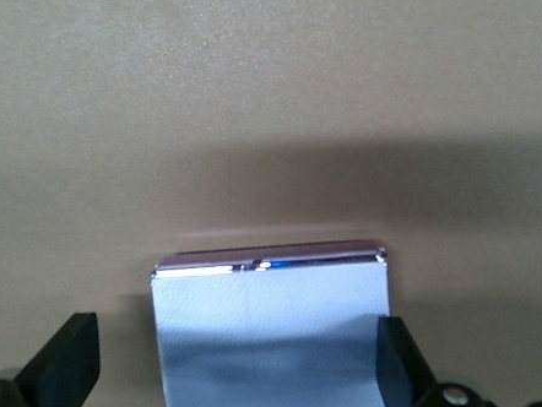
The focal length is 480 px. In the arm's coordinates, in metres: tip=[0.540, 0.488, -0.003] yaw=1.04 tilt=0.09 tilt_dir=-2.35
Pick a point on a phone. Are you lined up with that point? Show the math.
Phone: pixel (266, 330)
Where the gripper would land: (242, 327)
Gap right in the picture: about 0.009 m
Gap up in the picture: about 0.004 m
Picture right, in the arm's axes = (cos(yaw), sin(yaw)) = (cos(1.04), sin(1.04)) = (0.506, 0.862)
Picture up, in the arm's axes = (-sin(yaw), cos(yaw)) = (-0.862, 0.506)
Move = gap right * picture right + gap up * picture up = 0.009 * (0.506, 0.862) + 0.004 * (-0.862, 0.506) = (0.001, 0.010) m
Target = tip + move = (0.540, 0.488) + (0.001, 0.010) = (0.541, 0.498) m
Length of the move = sqrt(0.001^2 + 0.010^2) = 0.010 m
Lined up (within 0.02 m)? 0.010 < 0.02, so yes
